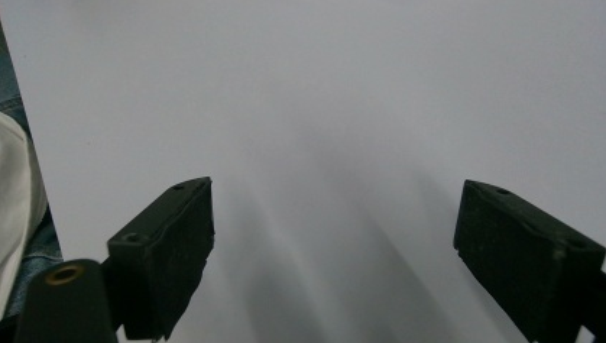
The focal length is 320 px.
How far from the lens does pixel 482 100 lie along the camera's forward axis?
162 mm

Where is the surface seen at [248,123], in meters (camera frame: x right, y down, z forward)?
(-0.027, -0.023, 0.155)

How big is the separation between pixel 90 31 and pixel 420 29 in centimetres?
20.0

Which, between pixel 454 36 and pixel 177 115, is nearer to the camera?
pixel 177 115

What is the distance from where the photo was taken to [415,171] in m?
0.14

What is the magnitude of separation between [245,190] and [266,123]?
1.45 inches

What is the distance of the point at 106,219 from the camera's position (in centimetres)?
13.2

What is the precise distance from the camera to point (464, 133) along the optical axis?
152mm

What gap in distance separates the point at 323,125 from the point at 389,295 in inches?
3.21

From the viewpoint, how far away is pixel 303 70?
6.78 inches

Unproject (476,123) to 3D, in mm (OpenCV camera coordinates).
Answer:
(86, -24, 155)

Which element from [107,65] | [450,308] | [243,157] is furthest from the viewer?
[107,65]

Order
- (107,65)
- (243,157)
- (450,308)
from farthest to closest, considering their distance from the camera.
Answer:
1. (107,65)
2. (243,157)
3. (450,308)

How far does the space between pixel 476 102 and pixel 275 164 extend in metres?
0.11

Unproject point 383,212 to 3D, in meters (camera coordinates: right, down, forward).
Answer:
(0.034, 0.017, 0.133)

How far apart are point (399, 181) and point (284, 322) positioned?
7.5 centimetres

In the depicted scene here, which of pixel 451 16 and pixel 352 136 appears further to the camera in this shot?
pixel 451 16

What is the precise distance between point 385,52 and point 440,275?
123 mm

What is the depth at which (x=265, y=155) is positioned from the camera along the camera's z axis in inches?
5.74

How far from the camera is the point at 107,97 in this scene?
0.16 meters

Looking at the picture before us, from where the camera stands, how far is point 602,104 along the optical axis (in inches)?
6.37

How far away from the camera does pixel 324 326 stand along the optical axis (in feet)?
0.37
